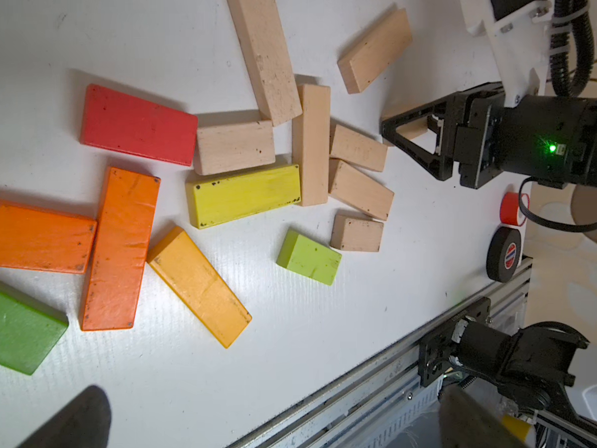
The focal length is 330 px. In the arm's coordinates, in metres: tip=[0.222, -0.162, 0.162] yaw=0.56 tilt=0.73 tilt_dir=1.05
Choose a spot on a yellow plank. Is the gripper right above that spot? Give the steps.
Yellow plank: at (178, 261)
Spot straight below the gripper: (137, 278)
Error right in the picture: about 0.026 m
Error up in the picture: about 0.005 m
Picture right, in the arm's axes = (cos(yaw), sin(yaw)) = (cos(0.56), sin(0.56)) = (0.847, 0.531)
Picture up, in the arm's axes = (-sin(yaw), cos(yaw)) = (-0.531, 0.847)
Move = error right * picture right + error up * picture up = 0.026 * (0.847, 0.531) + 0.005 * (-0.531, 0.847) = (0.019, 0.018) m
Target = tip + move = (0.222, -0.162) + (0.019, 0.018) = (0.241, -0.144) m
Distance to move = sqrt(0.019^2 + 0.018^2) = 0.026 m
Lined up (within 0.02 m)? 0.026 >= 0.02, so no
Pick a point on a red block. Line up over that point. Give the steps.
Red block: at (132, 126)
Spot straight below the gripper: (137, 278)
Error right in the picture: about 0.001 m
Error up in the picture: about 0.083 m
Picture right, in the arm's axes = (cos(yaw), sin(yaw)) = (cos(0.56), sin(0.56)) = (0.847, 0.531)
Picture up, in the arm's axes = (-sin(yaw), cos(yaw)) = (-0.531, 0.847)
Move = error right * picture right + error up * picture up = 0.001 * (0.847, 0.531) + 0.083 * (-0.531, 0.847) = (-0.043, 0.071) m
Target = tip + move = (0.222, -0.162) + (-0.043, 0.071) = (0.179, -0.091) m
Distance to move = sqrt((-0.043)^2 + 0.071^2) = 0.083 m
Lined up already (within 0.02 m)? 0.083 >= 0.02, so no
